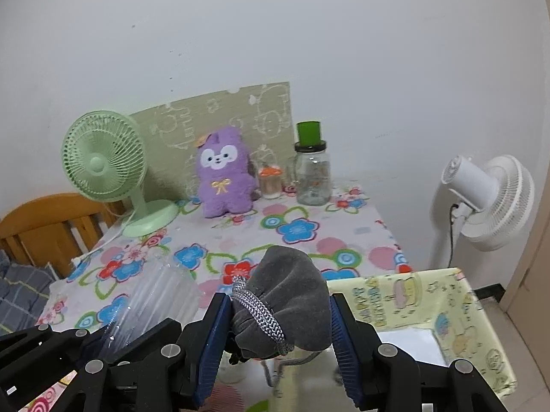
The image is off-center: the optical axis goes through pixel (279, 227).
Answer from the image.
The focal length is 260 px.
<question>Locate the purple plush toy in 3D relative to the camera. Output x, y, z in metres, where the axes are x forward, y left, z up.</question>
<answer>(0.586, 0.117, 0.111)</answer>
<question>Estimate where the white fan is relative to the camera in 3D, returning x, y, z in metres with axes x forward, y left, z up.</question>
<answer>(0.516, -0.574, 0.109)</answer>
